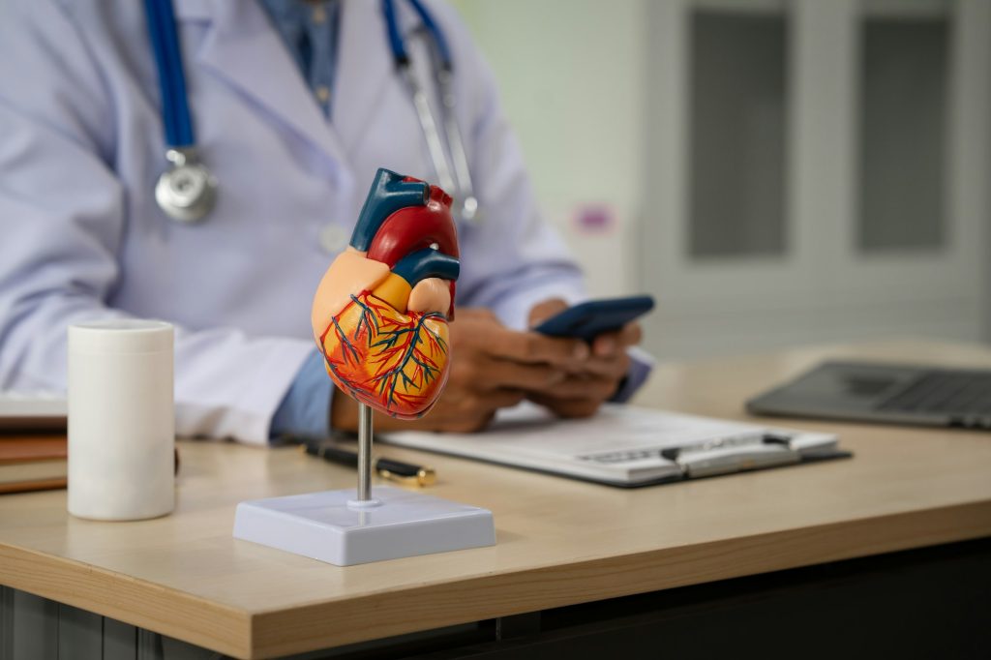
the black pen near column 377, row 465 range from camera:
1.26 m
the anatomical heart model range from camera:
1.07 m
the smartphone near column 595, row 317 range from camera:
1.38 m
the clipboard range from camera:
1.33 m
pixel column 357, row 363 range from camera:
1.07 m
pixel column 186, row 172 range from camera:
1.52 m
direct distance the smartphone near column 595, row 317–the black pen near column 377, row 465:
0.21 m
